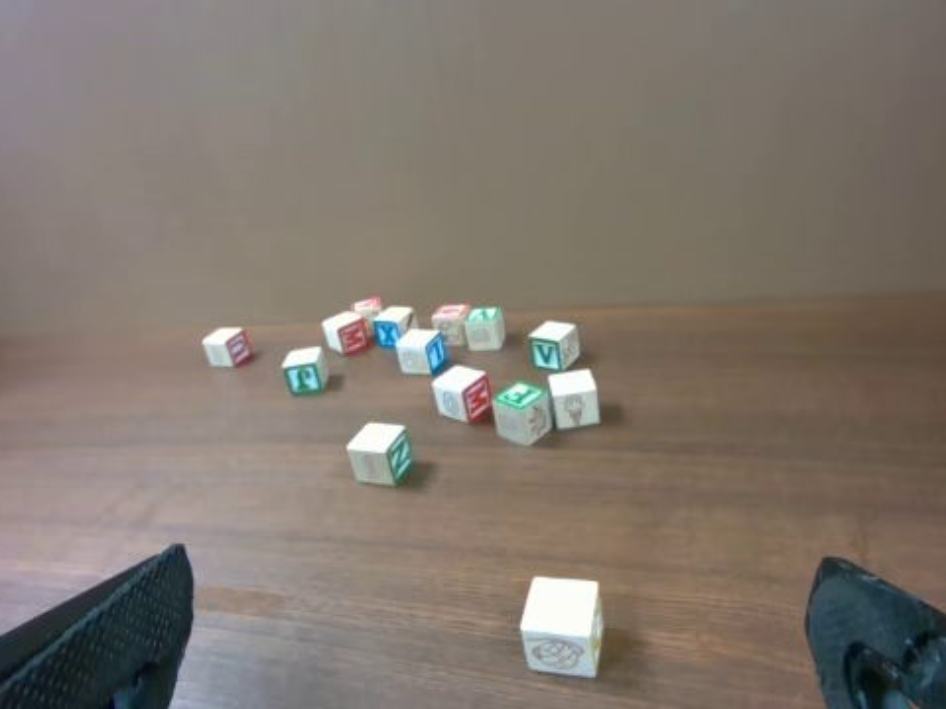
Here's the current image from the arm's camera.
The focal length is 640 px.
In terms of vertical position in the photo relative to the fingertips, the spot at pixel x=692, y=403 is further up.
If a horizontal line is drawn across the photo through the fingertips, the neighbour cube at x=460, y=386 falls above it.
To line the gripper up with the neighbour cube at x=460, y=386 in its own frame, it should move 0.032m to the left and 0.146m down.
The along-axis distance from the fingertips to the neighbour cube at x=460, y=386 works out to 0.344m.
